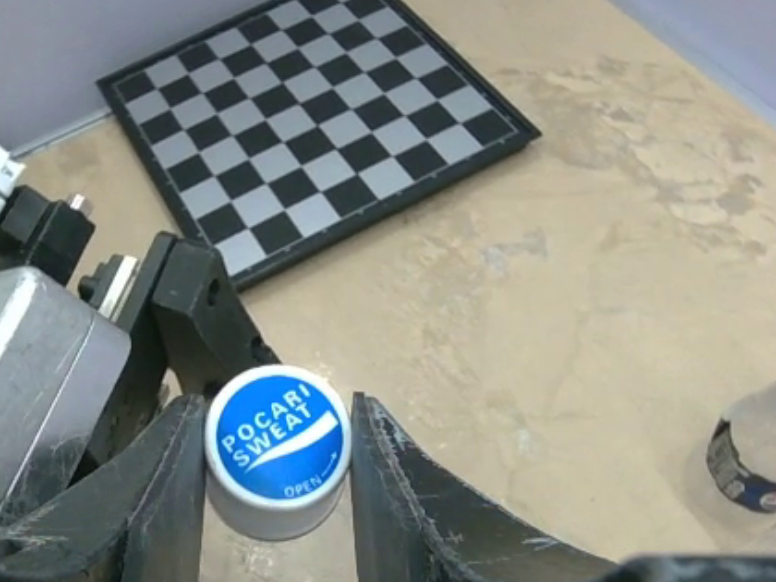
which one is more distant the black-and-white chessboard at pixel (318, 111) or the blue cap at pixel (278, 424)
the black-and-white chessboard
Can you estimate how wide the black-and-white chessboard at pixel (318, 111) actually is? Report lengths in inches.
12 in
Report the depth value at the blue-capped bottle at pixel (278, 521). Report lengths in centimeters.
12 cm
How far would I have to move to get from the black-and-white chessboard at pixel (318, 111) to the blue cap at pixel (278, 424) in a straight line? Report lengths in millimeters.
594 mm
